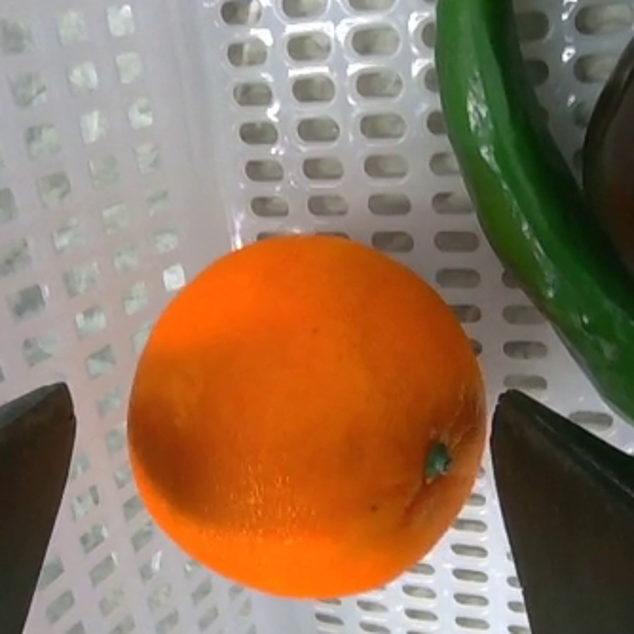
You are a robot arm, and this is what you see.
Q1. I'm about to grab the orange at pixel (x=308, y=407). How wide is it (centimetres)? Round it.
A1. 7 cm

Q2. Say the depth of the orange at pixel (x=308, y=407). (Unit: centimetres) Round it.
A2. 13 cm

